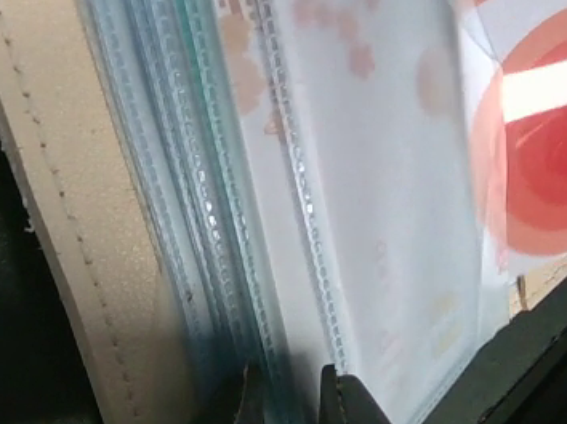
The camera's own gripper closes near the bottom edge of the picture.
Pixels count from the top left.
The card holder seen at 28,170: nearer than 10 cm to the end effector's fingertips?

yep

